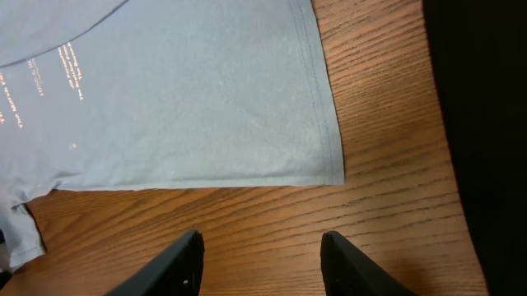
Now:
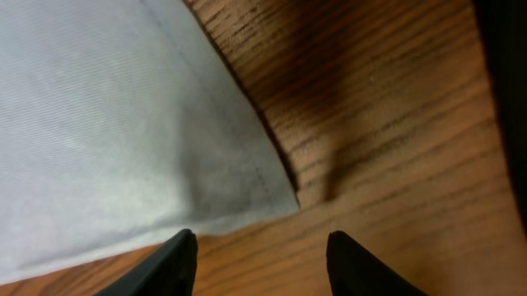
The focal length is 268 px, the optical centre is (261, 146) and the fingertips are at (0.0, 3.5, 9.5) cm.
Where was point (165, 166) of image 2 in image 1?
[289, 144]
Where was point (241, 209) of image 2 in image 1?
[317, 174]
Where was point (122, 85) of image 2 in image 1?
[290, 106]
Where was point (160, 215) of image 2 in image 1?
[272, 169]
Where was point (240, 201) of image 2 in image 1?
[318, 170]
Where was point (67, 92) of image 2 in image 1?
[266, 101]
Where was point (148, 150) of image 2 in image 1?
[286, 135]
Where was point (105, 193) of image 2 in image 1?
[253, 150]
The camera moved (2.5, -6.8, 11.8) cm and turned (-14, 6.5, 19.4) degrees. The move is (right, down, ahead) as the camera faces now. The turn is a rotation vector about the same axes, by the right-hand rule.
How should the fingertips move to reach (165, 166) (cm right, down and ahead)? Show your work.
Match in image 1: (289, 144)
Lens distortion: small
Without the rotation = (289, 144) rotated by (14, -6.5, -19.4) degrees = (246, 74)
Parallax in y = 74 - 166 = -92 px
Pixels from centre = 74 - 146 = -72 px
Depth = (focal length * move down - pixels from centre * move ahead) / parallax = (268 * (-6.8) - (-72) * 11.8) / (-92) = (-1822.4 - (-849.6)) / (-92) = -972.8 / (-92) = 10.6 cm
Right of the camera = (x - centre x) * depth / focal length = (165 - 261) * 10.6 / 268 = -3.8 cm
Down from the camera = (y - centre y) * depth / focal length = (166 - 146) * 10.6 / 268 = 0.8 cm
From the fingertips = (right, down, depth) - fingertips = (-3.8, 0.8, 10.6) - (0.0, 3.5, 9.5) = (-3.8, -2.7, 1.1) cm
Between the fingers? no
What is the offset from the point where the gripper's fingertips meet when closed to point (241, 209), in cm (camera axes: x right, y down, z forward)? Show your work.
Match in image 1: (317, 174)
Lens distortion: small
Without the rotation = (317, 174) rotated by (14, -6.5, -19.4) degrees = (282, 94)
Parallax in y = 94 - 209 = -115 px
Pixels from centre = 94 - 146 = -52 px
Depth = (focal length * move down - pixels from centre * move ahead) / parallax = (268 * (-6.8) - (-52) * 11.8) / (-115) = (-1822.4 - (-613.6)) / (-115) = -1208.8 / (-115) = 10.5 cm
Right of the camera = (x - centre x) * depth / focal length = (241 - 261) * 10.5 / 268 = -0.8 cm
Down from the camera = (y - centre y) * depth / focal length = (209 - 146) * 10.5 / 268 = 2.5 cm
From the fingertips = (right, down, depth) - fingertips = (-0.8, 2.5, 10.5) - (0.0, 3.5, 9.5) = (-0.8, -1.0, 1.0) cm
Between the fingers? maybe
